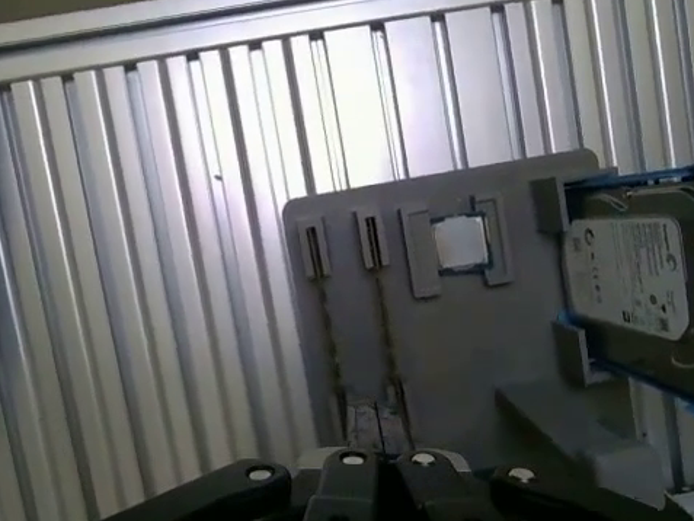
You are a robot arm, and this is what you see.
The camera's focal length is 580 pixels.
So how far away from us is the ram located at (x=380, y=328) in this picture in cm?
Roughly 37 centimetres from the viewpoint.
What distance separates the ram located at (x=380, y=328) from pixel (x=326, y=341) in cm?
Somewhere around 4 centimetres.
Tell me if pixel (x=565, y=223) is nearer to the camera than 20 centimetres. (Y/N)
N.
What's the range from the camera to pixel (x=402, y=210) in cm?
Its depth is about 36 centimetres.
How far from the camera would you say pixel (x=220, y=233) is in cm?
37 centimetres, roughly.
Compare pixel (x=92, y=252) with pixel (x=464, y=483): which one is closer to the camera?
Pixel (x=464, y=483) is closest.
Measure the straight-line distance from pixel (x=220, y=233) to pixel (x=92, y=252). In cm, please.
They're about 8 centimetres apart.
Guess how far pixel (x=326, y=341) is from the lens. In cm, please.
Somewhere near 37 centimetres.
